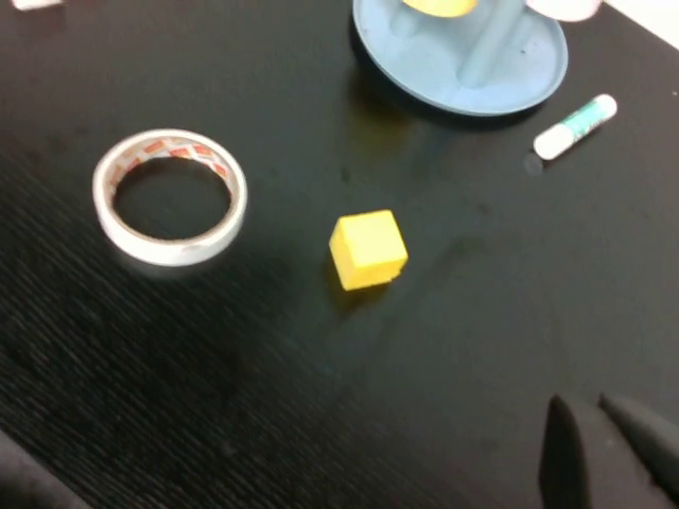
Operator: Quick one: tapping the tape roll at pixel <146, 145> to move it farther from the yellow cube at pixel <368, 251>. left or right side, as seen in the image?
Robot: right
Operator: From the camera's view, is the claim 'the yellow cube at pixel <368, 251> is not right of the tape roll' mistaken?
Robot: yes
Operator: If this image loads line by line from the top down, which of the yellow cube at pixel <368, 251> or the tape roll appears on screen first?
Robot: the tape roll
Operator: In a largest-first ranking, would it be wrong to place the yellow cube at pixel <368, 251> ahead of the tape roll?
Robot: yes
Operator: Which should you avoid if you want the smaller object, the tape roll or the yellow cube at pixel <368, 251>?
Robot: the tape roll
